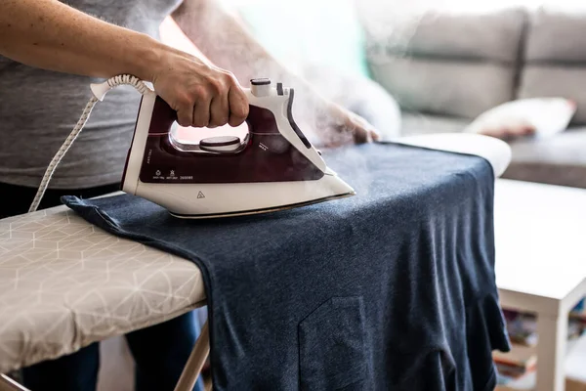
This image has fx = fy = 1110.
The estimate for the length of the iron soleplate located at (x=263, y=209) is 0.24 m.
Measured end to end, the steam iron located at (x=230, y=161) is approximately 0.30 m.
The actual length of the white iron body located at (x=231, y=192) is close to 0.30 m.
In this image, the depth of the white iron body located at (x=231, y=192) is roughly 1.44 m.
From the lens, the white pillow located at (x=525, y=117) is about 3.31 m away.
